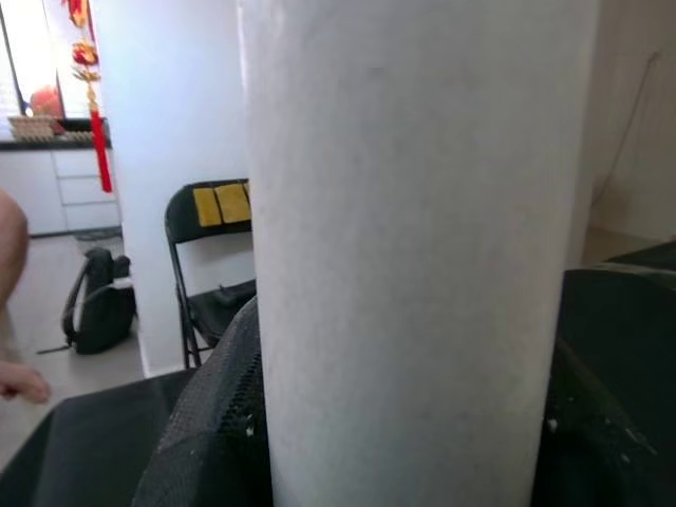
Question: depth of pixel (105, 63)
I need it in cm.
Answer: Estimated at 98.6 cm.

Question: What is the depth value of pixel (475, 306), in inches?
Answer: 2.1 in from the camera.

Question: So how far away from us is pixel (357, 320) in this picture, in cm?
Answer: About 5.2 cm.

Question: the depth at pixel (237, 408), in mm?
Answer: Roughly 60 mm.

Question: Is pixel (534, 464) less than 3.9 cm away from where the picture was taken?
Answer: no

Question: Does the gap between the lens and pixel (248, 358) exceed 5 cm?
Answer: yes

